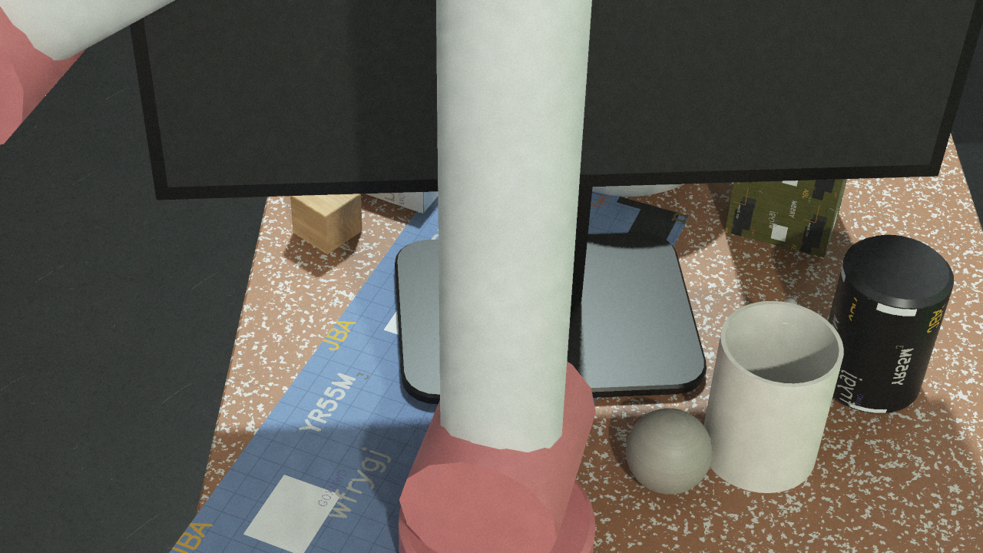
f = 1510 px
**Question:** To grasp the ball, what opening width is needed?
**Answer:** 0.055 m or so.

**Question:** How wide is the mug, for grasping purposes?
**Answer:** It measures about 0.076 m.

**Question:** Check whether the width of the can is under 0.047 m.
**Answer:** No.

